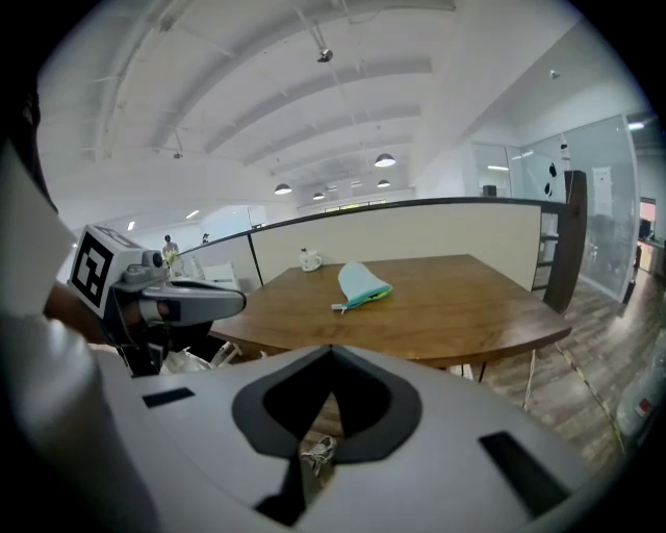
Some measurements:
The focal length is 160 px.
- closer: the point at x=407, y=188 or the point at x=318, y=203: the point at x=407, y=188
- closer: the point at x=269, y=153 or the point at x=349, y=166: the point at x=269, y=153
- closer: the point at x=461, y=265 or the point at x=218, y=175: the point at x=461, y=265
